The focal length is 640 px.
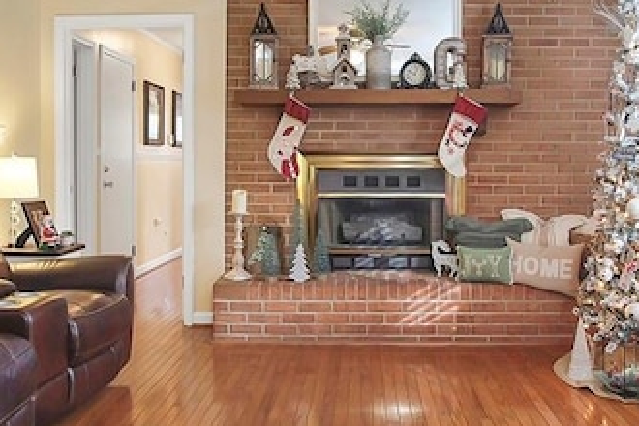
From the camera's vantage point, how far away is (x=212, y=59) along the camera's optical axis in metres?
4.55

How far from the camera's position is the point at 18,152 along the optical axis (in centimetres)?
435

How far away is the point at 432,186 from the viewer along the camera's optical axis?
450 centimetres

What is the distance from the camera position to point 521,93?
4298 millimetres

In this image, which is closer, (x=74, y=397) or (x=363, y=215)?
(x=74, y=397)

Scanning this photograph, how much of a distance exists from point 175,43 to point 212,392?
4.95 m

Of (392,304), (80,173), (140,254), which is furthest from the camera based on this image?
(140,254)

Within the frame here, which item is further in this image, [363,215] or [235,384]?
[363,215]

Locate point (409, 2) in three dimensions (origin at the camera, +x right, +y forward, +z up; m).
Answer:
(0.65, 4.51, 1.51)

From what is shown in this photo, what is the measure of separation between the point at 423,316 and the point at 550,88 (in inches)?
73.0

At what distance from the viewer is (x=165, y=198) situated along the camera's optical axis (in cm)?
739

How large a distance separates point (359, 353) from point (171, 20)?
2650mm

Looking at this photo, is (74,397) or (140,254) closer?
(74,397)

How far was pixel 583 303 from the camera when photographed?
3.30 metres

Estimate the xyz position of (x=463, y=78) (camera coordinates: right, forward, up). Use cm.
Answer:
(98, 425, 91)

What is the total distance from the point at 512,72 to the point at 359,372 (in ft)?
7.74

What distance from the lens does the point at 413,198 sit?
4.54 meters

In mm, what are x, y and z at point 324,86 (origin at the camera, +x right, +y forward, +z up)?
(40, 4399, 879)

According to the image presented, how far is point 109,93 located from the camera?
18.8 feet

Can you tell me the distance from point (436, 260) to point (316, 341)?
0.98 m

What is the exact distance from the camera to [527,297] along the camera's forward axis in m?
3.99

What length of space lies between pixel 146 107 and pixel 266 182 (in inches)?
106

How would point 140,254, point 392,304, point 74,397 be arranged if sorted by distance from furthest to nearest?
1. point 140,254
2. point 392,304
3. point 74,397
